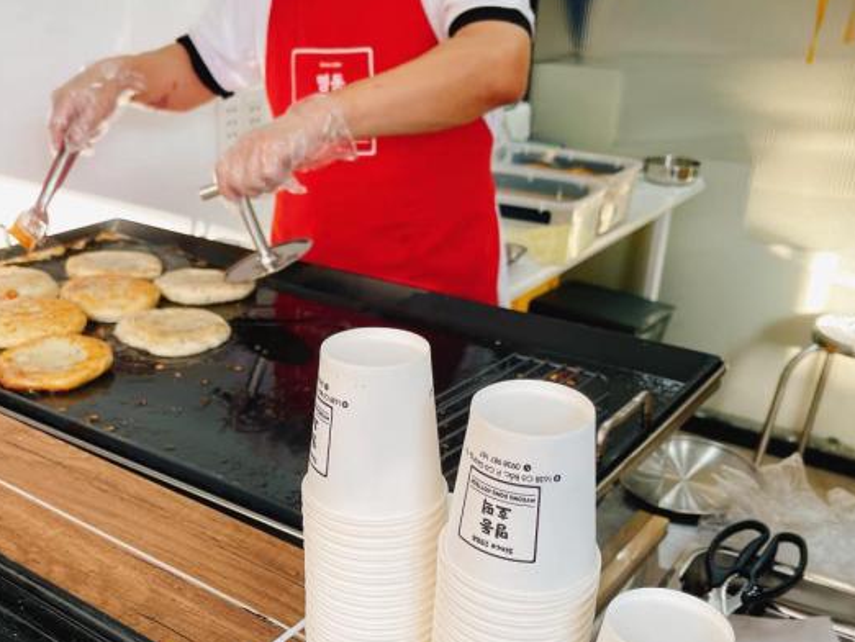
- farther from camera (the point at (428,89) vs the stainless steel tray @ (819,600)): the point at (428,89)
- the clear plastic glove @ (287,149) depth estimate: 1.22 m
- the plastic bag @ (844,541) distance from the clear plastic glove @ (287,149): 0.64 m
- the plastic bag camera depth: 1.14 m
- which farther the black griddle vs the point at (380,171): the point at (380,171)
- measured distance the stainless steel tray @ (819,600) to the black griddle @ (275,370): 0.51 m
